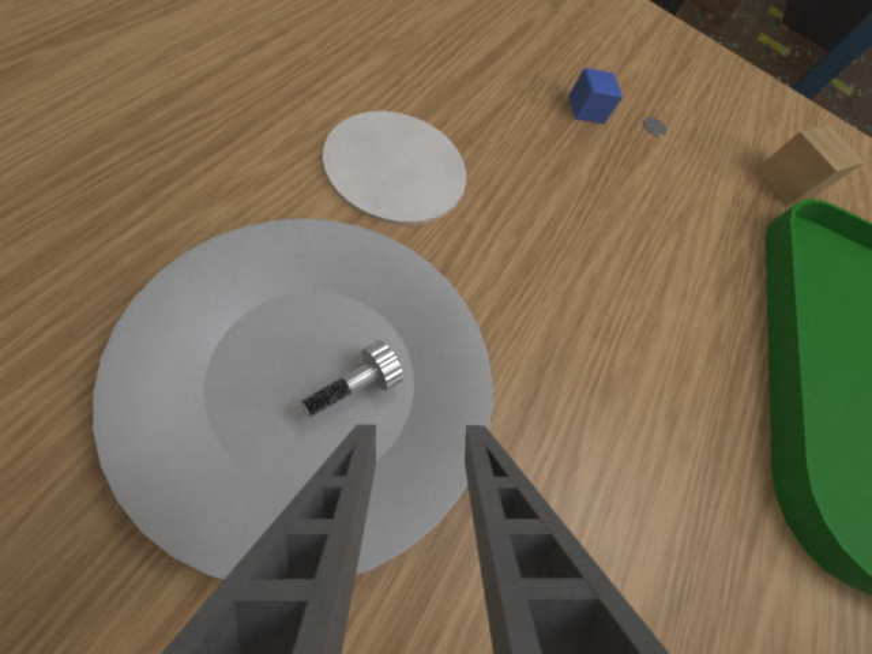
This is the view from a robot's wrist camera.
Input: fingertips to the coin at [654, 126] under 0.56 meters?
Output: Yes
Input: Lateral shift needed to align the end effector with the coaster at [394, 168]?
Output: Best guess: 0.018 meters to the left.
Input: Say whether the arm needs to shift left or right to align with the bolt.
Output: My answer: left.
Input: Is it a move to the right to line the TCP up with the block at [594, 96]?
Output: Yes
Input: am i left of the block at [808, 165]
Output: Yes
Input: Figure out whether the plate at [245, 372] lies left or right of the hand.
Output: I'm going with left.
Input: Nearer to the end effector: point [26, 240] or point [374, 70]?
Output: Looks like point [26, 240].
Input: In gripper-forward terms, how far away is the bolt from the tips?
Output: I'd say 0.114 meters.
